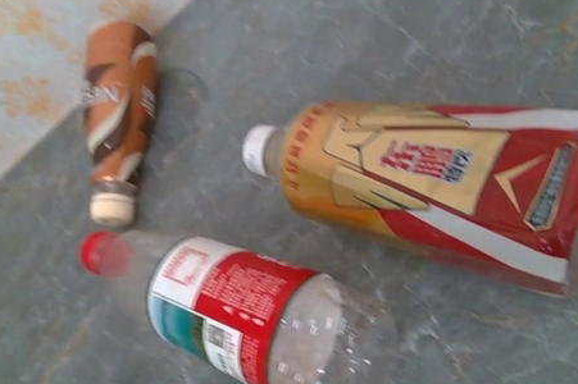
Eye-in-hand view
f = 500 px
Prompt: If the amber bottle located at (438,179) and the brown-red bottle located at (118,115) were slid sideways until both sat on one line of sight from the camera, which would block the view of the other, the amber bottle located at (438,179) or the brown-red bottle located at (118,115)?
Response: the amber bottle

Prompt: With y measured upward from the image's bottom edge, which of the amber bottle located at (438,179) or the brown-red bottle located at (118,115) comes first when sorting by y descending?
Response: the brown-red bottle

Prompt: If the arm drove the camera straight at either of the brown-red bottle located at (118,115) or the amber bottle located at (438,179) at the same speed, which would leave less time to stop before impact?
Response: the amber bottle

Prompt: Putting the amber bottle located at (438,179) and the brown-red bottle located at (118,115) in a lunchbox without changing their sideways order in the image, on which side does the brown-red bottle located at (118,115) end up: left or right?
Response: left

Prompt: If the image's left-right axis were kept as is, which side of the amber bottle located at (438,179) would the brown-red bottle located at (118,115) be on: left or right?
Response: left

